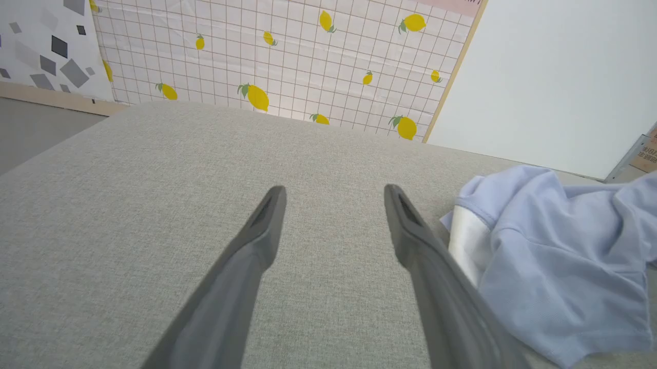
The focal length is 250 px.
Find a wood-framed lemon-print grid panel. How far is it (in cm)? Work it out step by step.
Location: (267, 56)
Opposite edges: (112, 70), (456, 70)
Span in pixels = 456 - 112 = 344 px
Actual span ≈ 124.3 cm
Depth = focal length * actual span / span in pixels = 250 * 124.3 / 344 = 90.3 cm
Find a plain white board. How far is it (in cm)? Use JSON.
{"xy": [554, 77], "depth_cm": 97.7}
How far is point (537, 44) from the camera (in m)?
0.912
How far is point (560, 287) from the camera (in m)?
0.193
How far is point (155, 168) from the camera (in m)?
0.274
